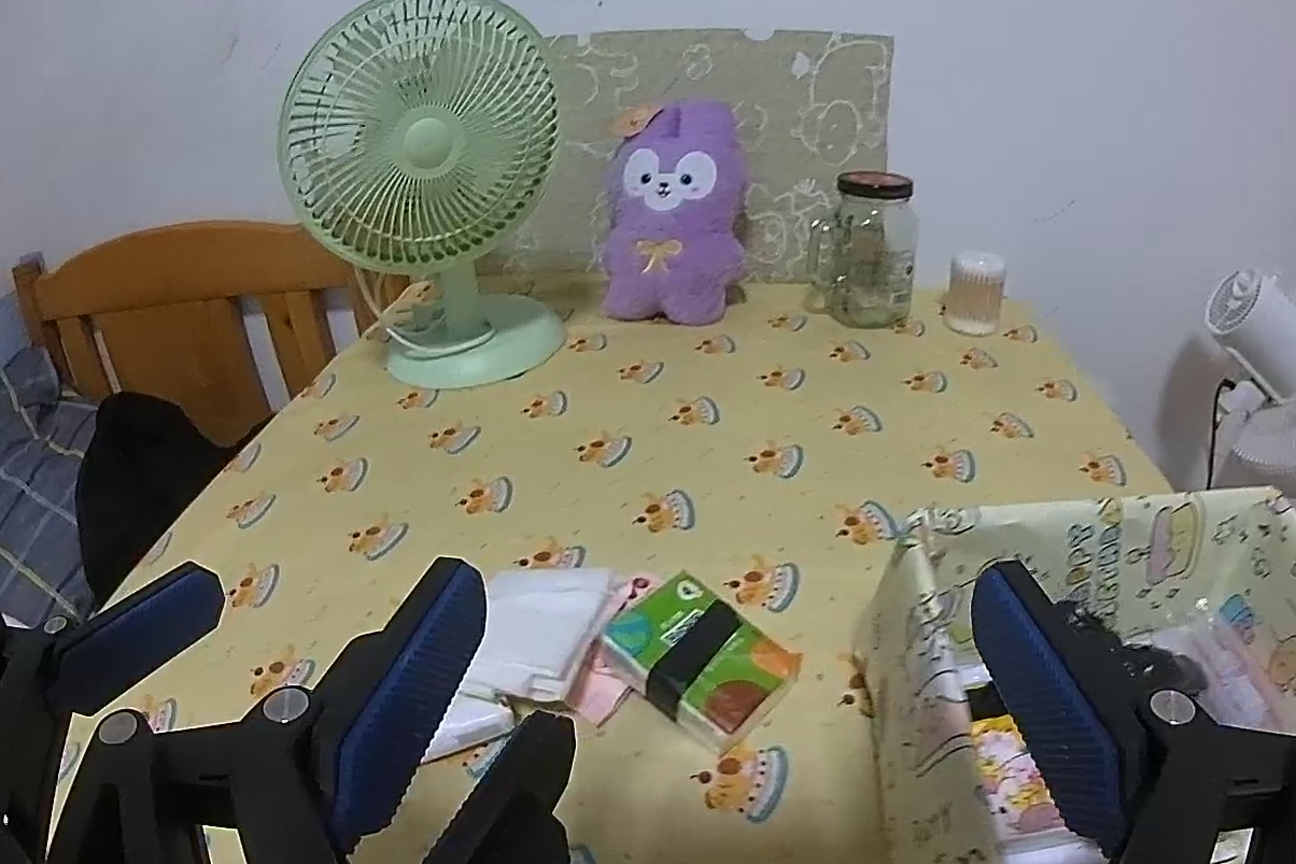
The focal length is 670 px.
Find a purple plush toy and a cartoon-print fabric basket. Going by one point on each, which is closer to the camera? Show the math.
Purple plush toy: at (675, 255), depth ≈ 60.4 cm
Cartoon-print fabric basket: at (1237, 561), depth ≈ 23.9 cm
Comparison: 23.9 < 60.4
Answer: cartoon-print fabric basket
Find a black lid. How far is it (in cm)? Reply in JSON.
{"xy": [860, 182], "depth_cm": 57.4}
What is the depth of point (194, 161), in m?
0.65
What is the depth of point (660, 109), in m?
0.62
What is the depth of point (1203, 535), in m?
0.23
